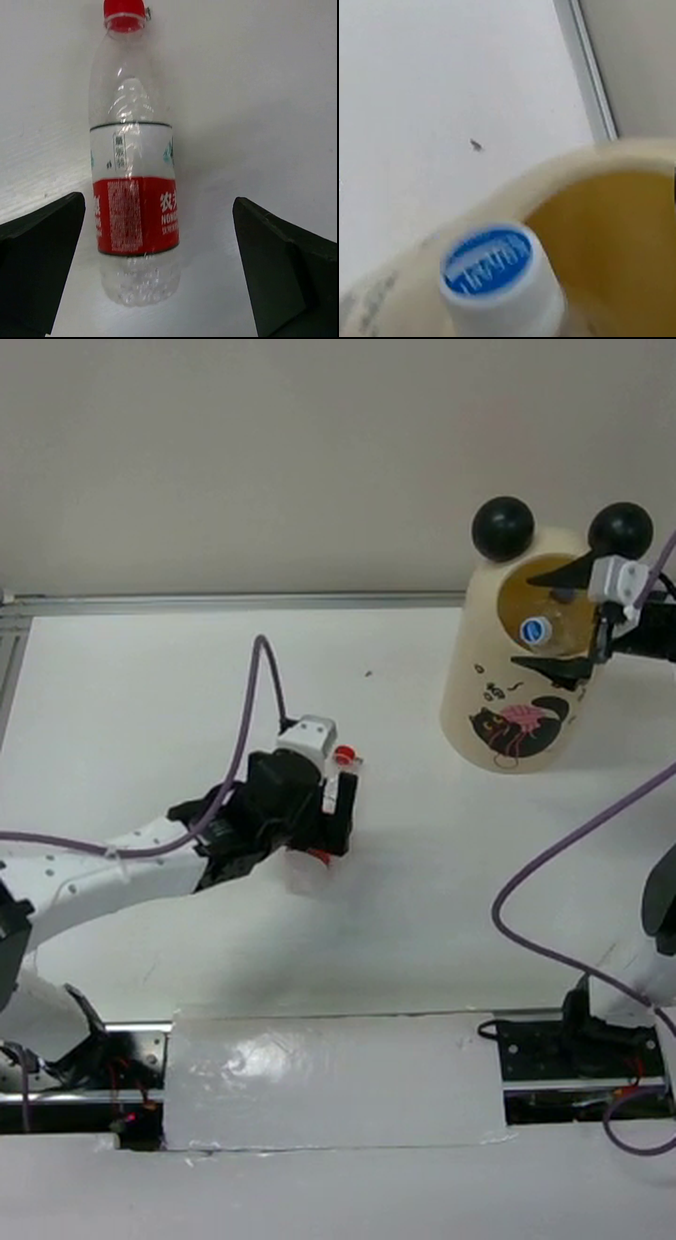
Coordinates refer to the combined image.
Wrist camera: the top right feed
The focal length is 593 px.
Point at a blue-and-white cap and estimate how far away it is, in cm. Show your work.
Location: (502, 292)
Opposite edges: (450, 314), (556, 280)
Span in pixels = √((556 - 450)² + (314 - 280)²) = 111 px
Actual span ≈ 3.0 cm
Depth = focal length × actual span / span in pixels = 593 × 3.0 / 111 = 16.0 cm
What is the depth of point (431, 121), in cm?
54.2
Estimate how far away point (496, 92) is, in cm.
59.9
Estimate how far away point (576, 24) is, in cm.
71.8
